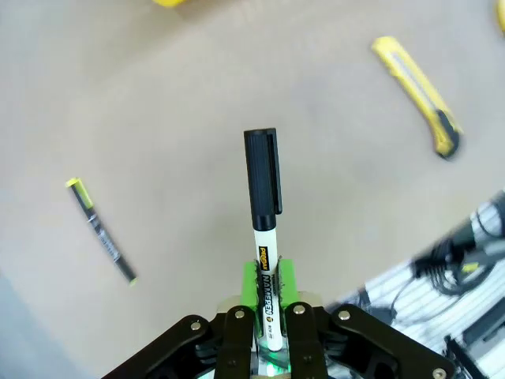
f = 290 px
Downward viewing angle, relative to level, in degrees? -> 75 deg
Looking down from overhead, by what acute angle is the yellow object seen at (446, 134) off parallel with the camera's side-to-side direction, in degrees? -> 50 deg
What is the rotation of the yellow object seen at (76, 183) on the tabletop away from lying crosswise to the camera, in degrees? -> 47 deg
